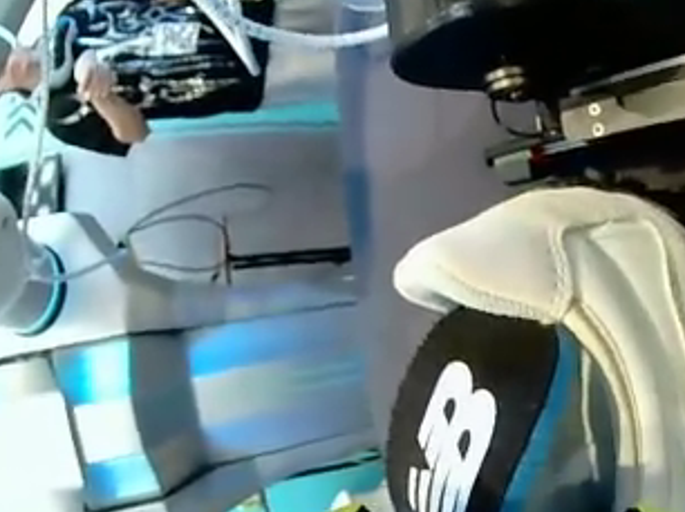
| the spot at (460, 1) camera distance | 96 millimeters |
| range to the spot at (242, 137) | 2375 millimeters |
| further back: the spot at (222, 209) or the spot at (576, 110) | The spot at (222, 209) |
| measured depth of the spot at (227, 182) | 2331 millimeters |
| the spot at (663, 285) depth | 103 millimeters |
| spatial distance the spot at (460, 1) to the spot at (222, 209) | 2307 millimeters |
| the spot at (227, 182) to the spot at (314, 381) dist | 1750 millimeters |
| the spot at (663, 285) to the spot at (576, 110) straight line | 69 millimeters |
